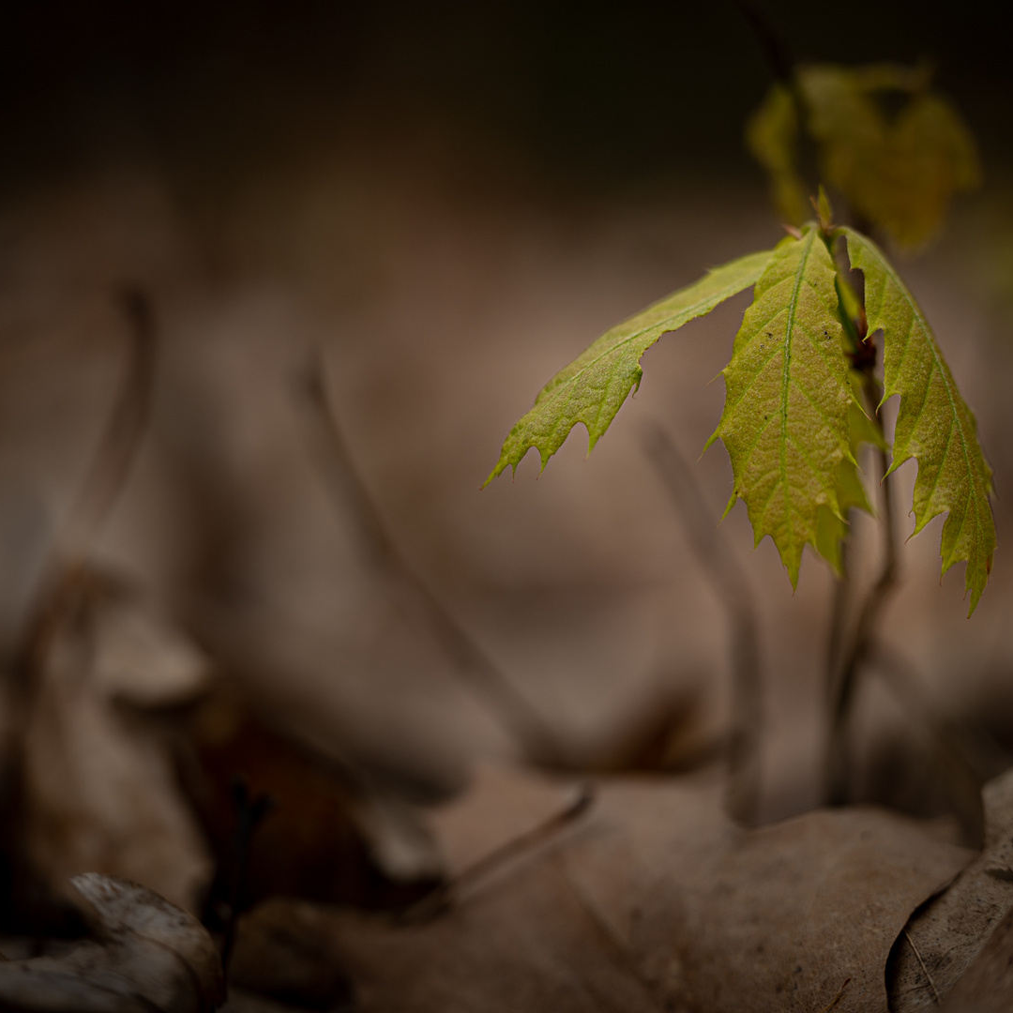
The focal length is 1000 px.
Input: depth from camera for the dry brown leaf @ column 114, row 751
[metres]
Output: I'd estimate 0.196 metres.
